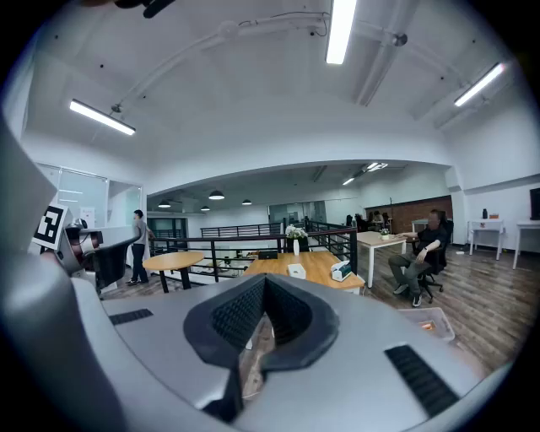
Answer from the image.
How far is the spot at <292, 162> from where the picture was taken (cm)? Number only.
203

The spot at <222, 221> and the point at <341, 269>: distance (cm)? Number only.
784

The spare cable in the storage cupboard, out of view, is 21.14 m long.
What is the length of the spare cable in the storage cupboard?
The spare cable is 21.14 m long.

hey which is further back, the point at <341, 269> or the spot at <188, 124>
spot at <188, 124>

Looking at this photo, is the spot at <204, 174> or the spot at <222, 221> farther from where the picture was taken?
spot at <222, 221>

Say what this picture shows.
It is a wide fisheye view from a gripper looking out over an indoor workspace with tables, railings and a couple of people nearby.

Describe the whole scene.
A grey gripper with dark ridged fingers fills the foreground of a bright room with white walls and a wood-look floor. Beyond it are wooden-topped tables, one with white flowers on it, and dark railings. One person sits on a chair to the right while another stands on the left.

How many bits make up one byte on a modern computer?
Eight bits

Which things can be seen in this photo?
There are tables, flowers, railings, ceiling lights, a clear bin, a seated person, a standing person and a gripper.

